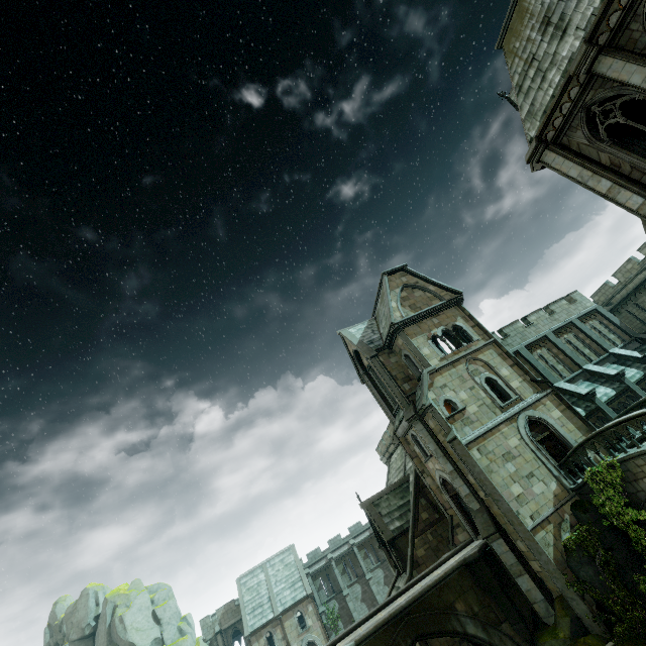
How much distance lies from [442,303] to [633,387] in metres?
13.6

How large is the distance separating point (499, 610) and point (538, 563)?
117 inches

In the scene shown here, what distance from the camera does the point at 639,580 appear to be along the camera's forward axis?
44.4ft

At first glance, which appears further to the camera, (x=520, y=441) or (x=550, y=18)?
(x=520, y=441)

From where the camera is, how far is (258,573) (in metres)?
44.4

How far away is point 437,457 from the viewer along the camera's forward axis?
20000 mm

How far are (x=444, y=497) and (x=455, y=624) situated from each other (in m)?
7.20

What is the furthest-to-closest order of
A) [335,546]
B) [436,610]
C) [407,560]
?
[335,546] → [407,560] → [436,610]

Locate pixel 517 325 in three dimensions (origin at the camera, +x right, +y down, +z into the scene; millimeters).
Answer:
(16026, 208, 26641)

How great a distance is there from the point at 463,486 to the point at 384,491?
10362mm

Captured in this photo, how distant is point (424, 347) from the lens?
22.3m

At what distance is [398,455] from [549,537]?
20510 mm

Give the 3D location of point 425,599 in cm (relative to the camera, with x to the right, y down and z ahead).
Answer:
(504, 1359, 1590)

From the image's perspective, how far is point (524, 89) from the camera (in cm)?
1566

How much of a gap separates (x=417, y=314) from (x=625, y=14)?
16332 mm

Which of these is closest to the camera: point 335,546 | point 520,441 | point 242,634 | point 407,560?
point 520,441

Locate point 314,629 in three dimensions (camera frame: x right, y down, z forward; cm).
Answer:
(-103, 3669, 3869)

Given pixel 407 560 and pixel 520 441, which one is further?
pixel 407 560

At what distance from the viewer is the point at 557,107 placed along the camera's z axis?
1374cm

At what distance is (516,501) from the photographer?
647 inches

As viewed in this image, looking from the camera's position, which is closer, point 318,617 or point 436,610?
point 436,610

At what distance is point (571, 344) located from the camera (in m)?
25.8

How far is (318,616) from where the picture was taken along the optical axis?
39344mm
